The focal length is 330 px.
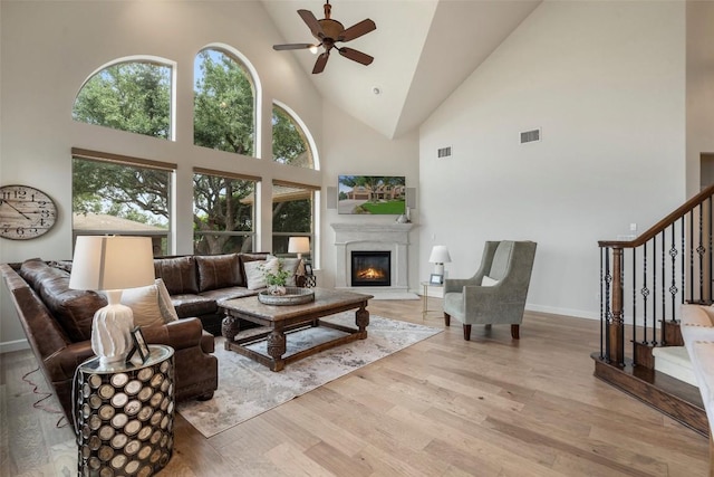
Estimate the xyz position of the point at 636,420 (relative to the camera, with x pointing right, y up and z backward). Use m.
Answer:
(1.78, -1.16, -2.09)

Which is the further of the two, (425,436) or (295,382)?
(295,382)

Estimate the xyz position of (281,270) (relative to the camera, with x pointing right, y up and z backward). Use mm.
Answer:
(-825, -354, -3586)

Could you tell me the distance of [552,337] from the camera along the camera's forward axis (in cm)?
380

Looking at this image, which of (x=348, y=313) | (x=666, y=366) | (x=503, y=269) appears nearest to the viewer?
(x=666, y=366)

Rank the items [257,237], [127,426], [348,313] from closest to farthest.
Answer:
1. [127,426]
2. [348,313]
3. [257,237]

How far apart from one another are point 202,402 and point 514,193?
513 centimetres

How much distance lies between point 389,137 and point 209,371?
563cm

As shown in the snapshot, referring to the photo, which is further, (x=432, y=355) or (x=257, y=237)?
(x=257, y=237)

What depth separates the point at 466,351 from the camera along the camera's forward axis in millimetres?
3361

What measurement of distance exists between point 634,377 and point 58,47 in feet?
21.0

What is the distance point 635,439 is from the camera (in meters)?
1.90

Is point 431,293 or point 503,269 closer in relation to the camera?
point 503,269

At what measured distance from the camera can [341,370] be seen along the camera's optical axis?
289cm

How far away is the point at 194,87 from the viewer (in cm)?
501

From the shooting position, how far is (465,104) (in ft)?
19.5

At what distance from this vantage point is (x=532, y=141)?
518 cm

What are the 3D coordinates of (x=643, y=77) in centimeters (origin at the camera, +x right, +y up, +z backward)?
(377, 211, -431)

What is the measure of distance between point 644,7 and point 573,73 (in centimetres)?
99

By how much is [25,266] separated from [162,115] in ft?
8.67

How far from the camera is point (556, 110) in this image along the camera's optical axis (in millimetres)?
4961

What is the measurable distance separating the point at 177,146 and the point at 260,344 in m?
3.15

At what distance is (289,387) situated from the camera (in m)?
2.58
